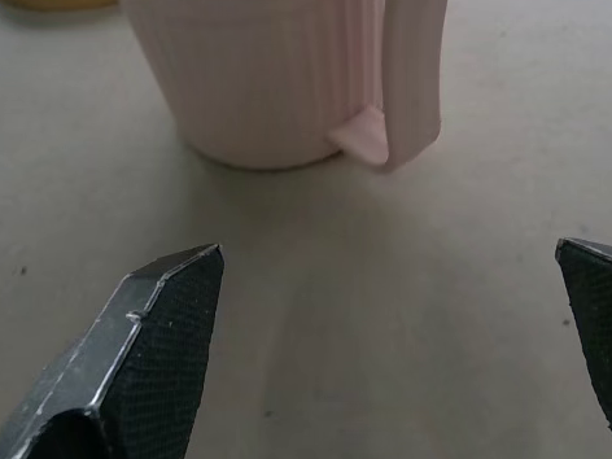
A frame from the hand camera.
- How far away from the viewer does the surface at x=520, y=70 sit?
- Maybe 16.9 cm.
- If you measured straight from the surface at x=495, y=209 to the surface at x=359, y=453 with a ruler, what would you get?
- Roughly 7.3 cm.
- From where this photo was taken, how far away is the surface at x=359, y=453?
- I'd say 10.8 cm.
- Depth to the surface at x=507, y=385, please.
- Its depth is about 11.0 cm.
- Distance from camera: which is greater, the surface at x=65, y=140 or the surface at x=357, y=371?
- Looks like the surface at x=65, y=140.
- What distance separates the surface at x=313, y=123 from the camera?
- About 14.6 cm from the camera.
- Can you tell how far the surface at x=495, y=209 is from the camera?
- It's roughly 13.8 cm from the lens.
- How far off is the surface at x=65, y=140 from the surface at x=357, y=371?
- I'd say 12.9 cm.
